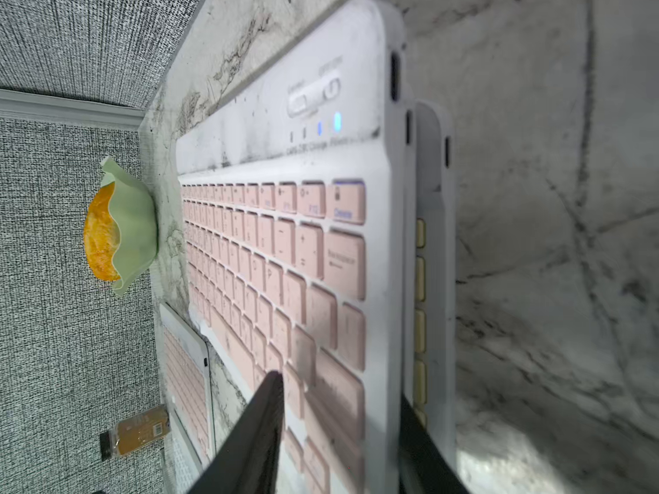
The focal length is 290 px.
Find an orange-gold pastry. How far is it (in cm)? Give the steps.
Position in the image: (101, 234)
Endpoints: (98, 192), (104, 280)
Span in the image = sqrt((104 - 98)^2 + (280 - 192)^2) = 88 px
True span: about 13.5 cm
Distance = focal length * true span / span in the image = 290 * 13.5 / 88 = 44.5 cm
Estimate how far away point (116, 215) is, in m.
0.44
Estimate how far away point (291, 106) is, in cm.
8.6
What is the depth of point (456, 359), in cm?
9.4
